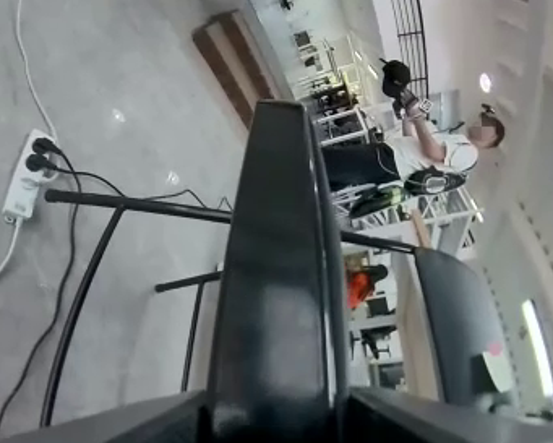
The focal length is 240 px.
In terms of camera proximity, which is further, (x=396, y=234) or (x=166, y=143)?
(x=166, y=143)

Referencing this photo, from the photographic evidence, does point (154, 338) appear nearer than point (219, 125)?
Yes

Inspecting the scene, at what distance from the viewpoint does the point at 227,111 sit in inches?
58.24

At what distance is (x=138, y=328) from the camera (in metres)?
0.54

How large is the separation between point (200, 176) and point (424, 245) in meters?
0.88

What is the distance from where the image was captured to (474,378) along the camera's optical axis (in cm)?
27.4

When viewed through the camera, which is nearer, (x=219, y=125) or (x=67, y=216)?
(x=67, y=216)

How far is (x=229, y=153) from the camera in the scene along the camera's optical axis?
4.481ft

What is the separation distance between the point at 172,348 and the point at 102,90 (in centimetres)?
79.7

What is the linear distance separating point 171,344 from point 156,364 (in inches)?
2.96

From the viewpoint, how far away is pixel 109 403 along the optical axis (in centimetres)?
38.6

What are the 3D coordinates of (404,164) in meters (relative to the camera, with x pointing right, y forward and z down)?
(0.802, 1.460, -0.379)

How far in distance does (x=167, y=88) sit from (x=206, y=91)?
37.1cm

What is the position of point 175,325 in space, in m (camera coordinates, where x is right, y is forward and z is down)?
(-0.304, 0.651, 0.302)

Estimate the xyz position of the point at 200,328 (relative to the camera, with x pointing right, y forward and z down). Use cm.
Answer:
(-25.8, 73.9, 35.1)

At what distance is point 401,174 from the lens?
1.48 m

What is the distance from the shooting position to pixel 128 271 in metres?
0.57

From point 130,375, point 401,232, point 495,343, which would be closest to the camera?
point 495,343

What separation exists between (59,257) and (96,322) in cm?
16.6

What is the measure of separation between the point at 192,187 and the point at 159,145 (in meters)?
0.20

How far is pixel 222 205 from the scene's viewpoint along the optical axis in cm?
114.4

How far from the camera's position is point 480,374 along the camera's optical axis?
0.907 feet

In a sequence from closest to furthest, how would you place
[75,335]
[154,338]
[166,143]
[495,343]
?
[495,343] < [75,335] < [154,338] < [166,143]
